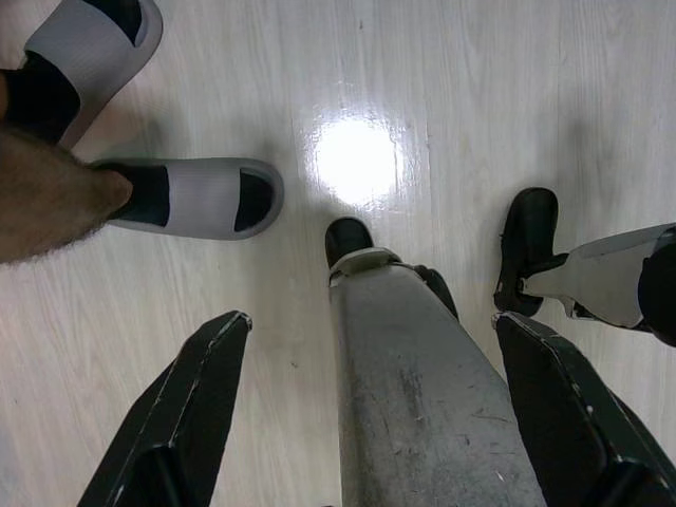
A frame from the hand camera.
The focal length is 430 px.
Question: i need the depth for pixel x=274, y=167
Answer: 0.591 metres.

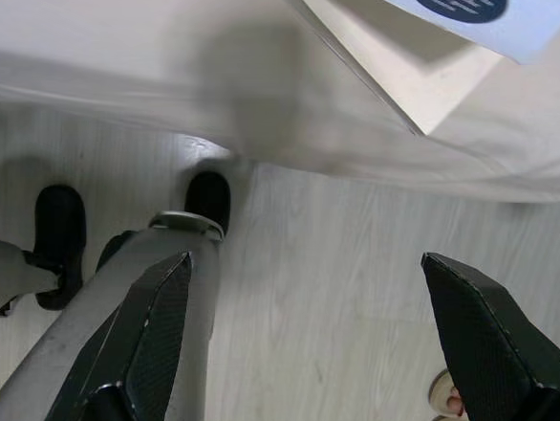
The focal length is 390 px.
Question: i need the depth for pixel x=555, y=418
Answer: 0.067 metres.

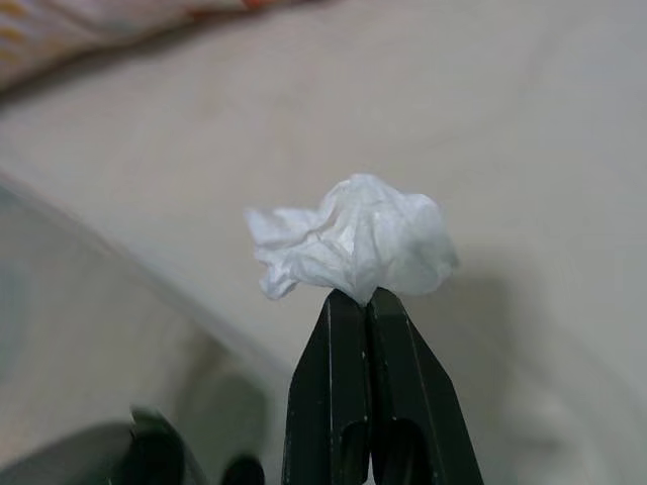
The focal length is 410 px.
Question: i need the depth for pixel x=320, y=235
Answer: 0.110 metres.

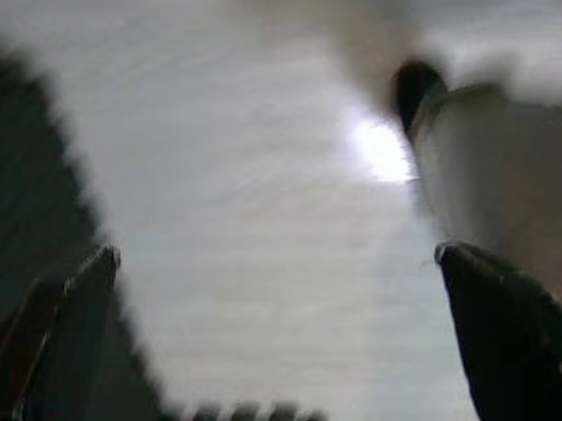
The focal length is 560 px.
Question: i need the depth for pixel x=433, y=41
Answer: 0.546 metres.

